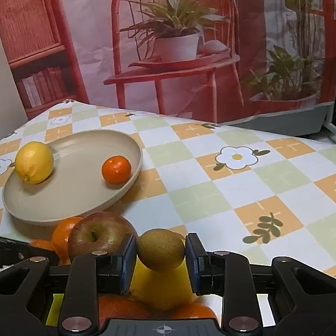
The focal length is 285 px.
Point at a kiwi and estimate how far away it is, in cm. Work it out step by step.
Position in the image: (160, 250)
Edge pixels: (160, 229), (160, 272)
Apparent span = 272 − 229 = 43 px
Actual span ≈ 2.2 cm
Distance = focal length × actual span / apparent span = 285 × 2.2 / 43 = 14.6 cm
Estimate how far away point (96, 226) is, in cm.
22.9
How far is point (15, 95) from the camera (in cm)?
106.2
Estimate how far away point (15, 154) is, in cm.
47.6
